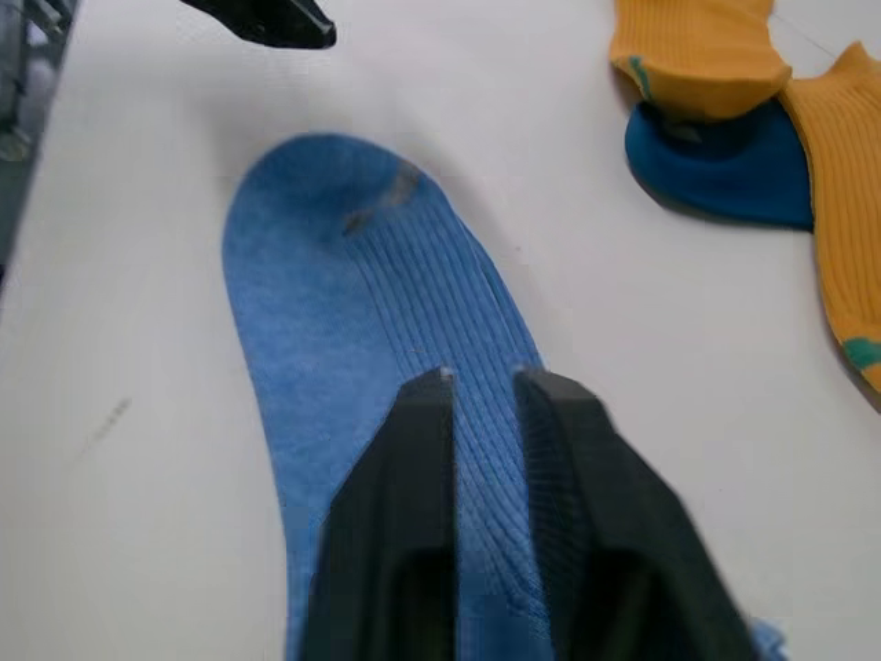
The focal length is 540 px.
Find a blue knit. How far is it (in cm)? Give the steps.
Position in the image: (738, 168)
Endpoints: (632, 168), (806, 164)
Apparent span = sqrt((806 - 632)^2 + (168 - 164)^2) = 174 px
Real span ≈ 6.8 cm
Depth = focal length * real span / apparent span = 540 * 6.8 / 174 = 21.1 cm
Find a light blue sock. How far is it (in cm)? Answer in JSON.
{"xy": [362, 288], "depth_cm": 18.2}
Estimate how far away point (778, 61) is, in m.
0.241
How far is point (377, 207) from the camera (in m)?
0.203
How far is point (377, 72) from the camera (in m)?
0.270
